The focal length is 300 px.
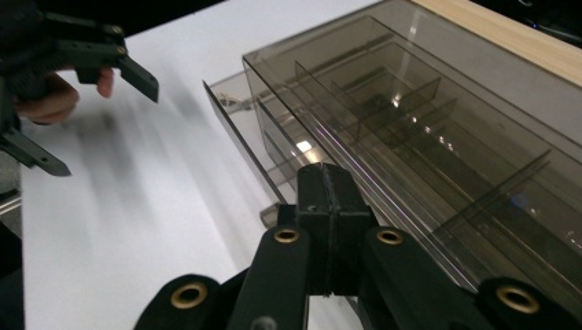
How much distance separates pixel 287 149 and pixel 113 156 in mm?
200

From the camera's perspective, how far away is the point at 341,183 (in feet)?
0.310

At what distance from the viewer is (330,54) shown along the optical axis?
21.8 centimetres

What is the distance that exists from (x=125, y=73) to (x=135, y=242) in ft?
0.480

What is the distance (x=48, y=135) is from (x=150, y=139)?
12.6 cm

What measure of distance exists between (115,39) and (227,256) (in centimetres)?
21.1

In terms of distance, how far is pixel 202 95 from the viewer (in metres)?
0.340

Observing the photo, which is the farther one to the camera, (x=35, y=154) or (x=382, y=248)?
(x=35, y=154)

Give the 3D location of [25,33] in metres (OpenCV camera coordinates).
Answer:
(-0.203, -0.100, 0.227)

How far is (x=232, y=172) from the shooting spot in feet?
0.896

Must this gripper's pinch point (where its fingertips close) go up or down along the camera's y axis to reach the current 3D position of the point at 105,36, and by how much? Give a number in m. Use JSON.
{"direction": "up", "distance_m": 0.117}

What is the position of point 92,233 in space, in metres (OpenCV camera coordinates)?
(-0.169, 0.058, 0.253)

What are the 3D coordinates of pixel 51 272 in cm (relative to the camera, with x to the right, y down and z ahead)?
(-19.1, 8.6, 23.6)

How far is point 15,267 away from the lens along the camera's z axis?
394 mm

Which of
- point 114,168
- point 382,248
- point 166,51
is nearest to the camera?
point 382,248

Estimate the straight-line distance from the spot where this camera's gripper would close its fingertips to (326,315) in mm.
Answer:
127

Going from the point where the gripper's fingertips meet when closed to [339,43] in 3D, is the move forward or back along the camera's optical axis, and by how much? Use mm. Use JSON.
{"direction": "forward", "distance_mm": 105}

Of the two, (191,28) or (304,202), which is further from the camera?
(191,28)

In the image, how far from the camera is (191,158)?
288mm

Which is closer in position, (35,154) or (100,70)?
(35,154)

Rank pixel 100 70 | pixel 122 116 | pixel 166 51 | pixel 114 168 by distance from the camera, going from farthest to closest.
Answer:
pixel 166 51 → pixel 122 116 → pixel 114 168 → pixel 100 70

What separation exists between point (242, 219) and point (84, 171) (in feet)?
0.579

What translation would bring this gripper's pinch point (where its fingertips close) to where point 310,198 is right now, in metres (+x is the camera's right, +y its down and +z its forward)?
(-0.003, 0.003, -0.028)

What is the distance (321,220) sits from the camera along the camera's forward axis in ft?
0.252

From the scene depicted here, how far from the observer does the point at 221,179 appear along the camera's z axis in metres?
0.270

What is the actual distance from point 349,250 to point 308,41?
171 millimetres

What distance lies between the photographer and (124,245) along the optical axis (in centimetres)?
24.3
